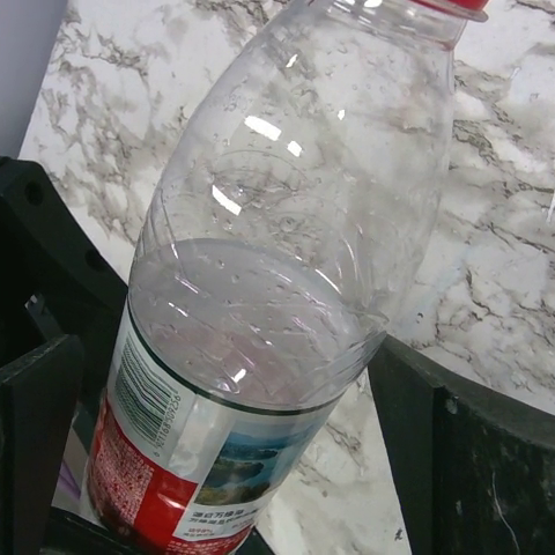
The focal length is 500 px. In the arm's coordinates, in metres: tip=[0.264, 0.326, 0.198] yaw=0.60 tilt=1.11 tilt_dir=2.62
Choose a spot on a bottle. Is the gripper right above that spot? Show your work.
Bottle: at (178, 459)
Going straight down, the gripper lands at: (222, 342)
Offset right in the image ≈ 0.006 m (measured in the arm's xy plane; from this camera angle, the point appears left of the landing spot)
Offset up in the image ≈ -0.028 m
Image right, in the arm's axes = (cos(yaw), sin(yaw)) = (cos(0.60), sin(0.60)) = (0.825, 0.565)
Image up, in the arm's axes = (-sin(yaw), cos(yaw)) = (-0.565, 0.825)
Move = offset right × image right + offset up × image up = 0.006 × (0.825, 0.565) + (-0.028) × (-0.565, 0.825) = (0.021, -0.020) m
Goal = tip + move = (0.264, 0.326) + (0.021, -0.020) = (0.285, 0.306) m
Distance to move = √(0.021² + (-0.020)²) = 0.029 m
Lined up (within 0.02 m)? 0.029 ≥ 0.02, so no
